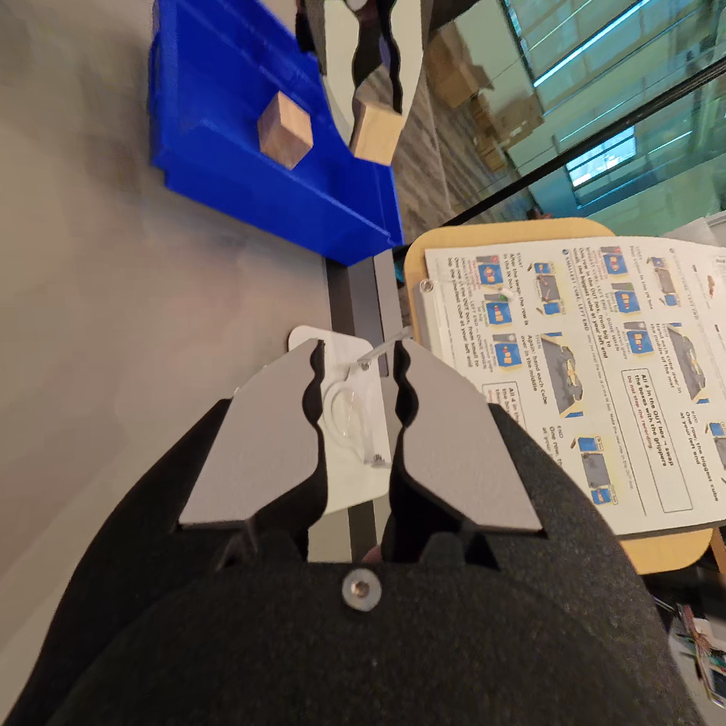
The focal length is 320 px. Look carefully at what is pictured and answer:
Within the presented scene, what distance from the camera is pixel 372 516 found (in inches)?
16.53

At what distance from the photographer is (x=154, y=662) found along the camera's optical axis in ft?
0.133

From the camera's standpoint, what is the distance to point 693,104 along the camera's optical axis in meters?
3.724

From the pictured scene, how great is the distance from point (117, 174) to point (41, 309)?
14.8 centimetres

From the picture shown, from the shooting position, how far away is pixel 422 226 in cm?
259.4

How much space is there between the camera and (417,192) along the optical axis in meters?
2.693

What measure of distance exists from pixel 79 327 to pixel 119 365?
39 millimetres

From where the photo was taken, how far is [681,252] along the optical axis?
0.364 m

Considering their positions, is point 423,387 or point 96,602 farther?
point 423,387

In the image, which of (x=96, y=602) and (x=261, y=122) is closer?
(x=96, y=602)

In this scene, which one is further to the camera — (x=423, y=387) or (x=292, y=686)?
(x=423, y=387)

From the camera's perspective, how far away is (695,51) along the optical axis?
437.6 centimetres

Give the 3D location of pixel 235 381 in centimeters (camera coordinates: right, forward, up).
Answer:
(-13.1, 32.9, -1.9)

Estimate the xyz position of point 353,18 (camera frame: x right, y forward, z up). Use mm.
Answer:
(-7, 243, 256)

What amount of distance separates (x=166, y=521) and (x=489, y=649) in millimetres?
58

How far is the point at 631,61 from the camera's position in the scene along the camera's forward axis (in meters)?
4.745

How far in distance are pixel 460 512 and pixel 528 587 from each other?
15 millimetres

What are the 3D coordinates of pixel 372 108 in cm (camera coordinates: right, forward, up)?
(0.8, 28.2, 22.1)

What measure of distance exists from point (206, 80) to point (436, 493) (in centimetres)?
54.0

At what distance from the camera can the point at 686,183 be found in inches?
147.74

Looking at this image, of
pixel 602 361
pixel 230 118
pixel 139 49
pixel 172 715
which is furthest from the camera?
pixel 230 118

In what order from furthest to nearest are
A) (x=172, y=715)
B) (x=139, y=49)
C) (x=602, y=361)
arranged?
1. (x=139, y=49)
2. (x=602, y=361)
3. (x=172, y=715)

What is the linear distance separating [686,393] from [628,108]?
695.5 centimetres
